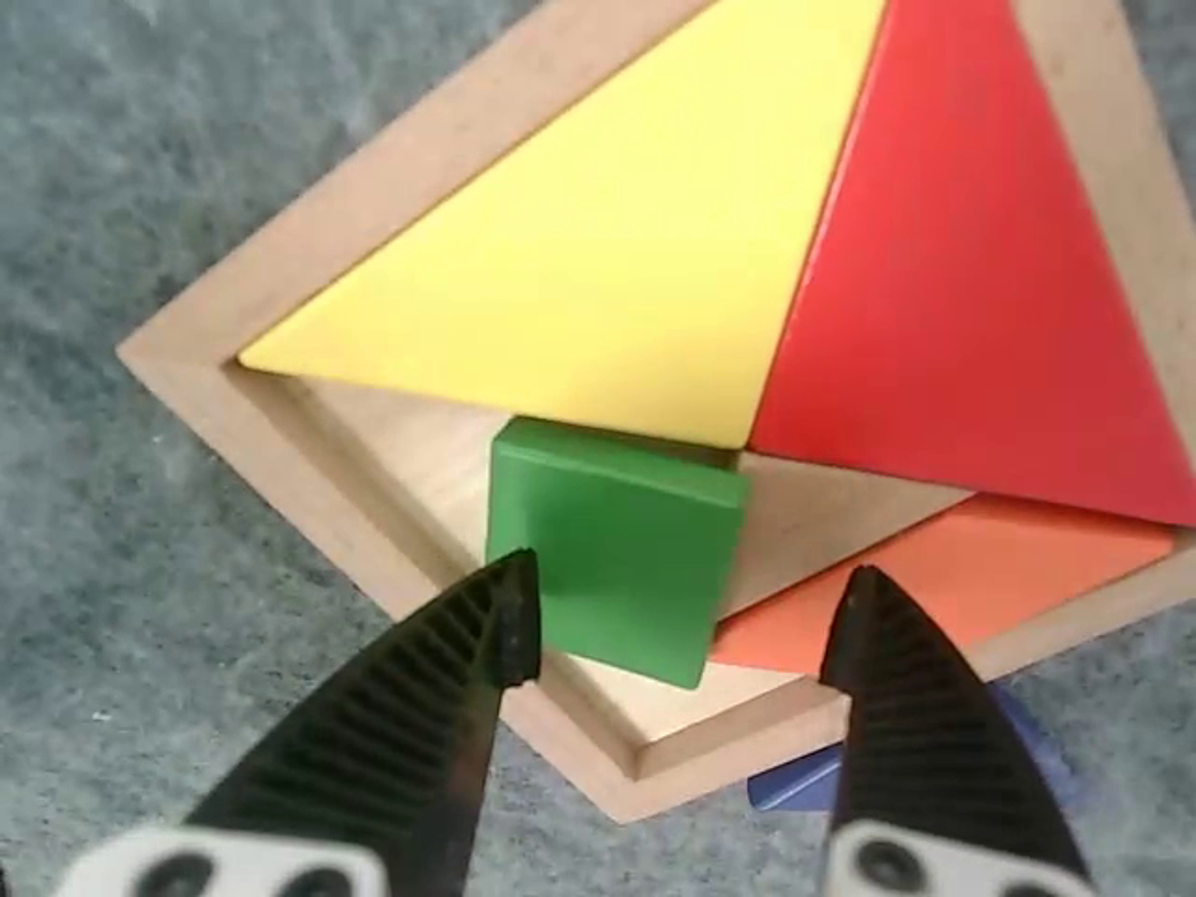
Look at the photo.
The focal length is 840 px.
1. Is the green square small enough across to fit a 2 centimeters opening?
no
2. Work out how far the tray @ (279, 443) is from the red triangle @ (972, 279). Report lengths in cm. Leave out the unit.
9.9
